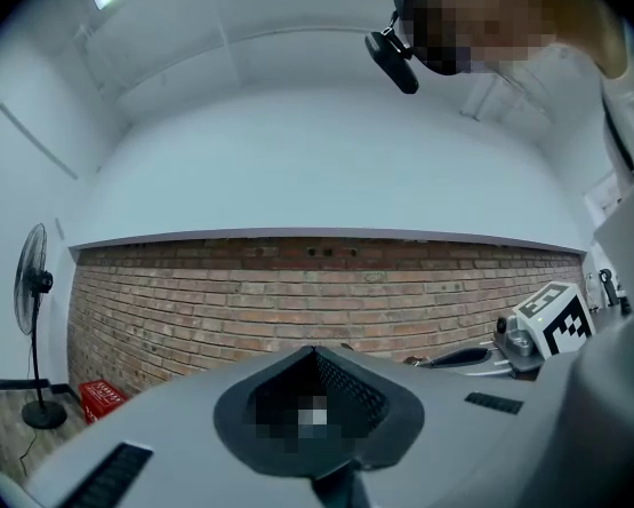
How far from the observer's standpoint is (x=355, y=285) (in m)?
0.762

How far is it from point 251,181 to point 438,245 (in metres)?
1.032

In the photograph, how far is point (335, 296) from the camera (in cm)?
74.5

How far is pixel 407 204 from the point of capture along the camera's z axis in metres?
0.744

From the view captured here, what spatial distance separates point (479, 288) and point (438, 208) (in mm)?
518

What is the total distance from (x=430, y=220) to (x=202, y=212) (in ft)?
3.566

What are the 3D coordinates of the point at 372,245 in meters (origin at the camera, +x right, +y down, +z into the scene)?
(0.276, -0.044, 0.827)

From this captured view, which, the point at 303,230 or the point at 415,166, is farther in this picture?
the point at 415,166

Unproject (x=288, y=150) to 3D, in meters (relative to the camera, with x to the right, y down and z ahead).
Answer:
(-0.158, -0.573, 0.871)

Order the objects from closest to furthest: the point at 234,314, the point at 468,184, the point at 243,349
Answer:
1. the point at 243,349
2. the point at 234,314
3. the point at 468,184

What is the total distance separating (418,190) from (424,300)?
21.54 inches

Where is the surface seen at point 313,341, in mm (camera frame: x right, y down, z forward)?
(-15, 371, 679)

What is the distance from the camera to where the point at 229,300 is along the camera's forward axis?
2.445ft

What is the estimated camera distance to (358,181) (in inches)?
30.97

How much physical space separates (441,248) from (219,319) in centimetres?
118.6

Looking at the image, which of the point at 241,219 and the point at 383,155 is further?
the point at 383,155

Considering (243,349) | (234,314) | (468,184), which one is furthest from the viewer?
(468,184)

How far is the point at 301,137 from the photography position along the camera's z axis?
908mm

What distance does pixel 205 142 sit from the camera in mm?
949

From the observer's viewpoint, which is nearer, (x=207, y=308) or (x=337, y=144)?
(x=207, y=308)

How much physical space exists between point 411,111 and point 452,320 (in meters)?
1.535

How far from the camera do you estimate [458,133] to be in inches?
39.48

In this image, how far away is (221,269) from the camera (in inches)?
31.45
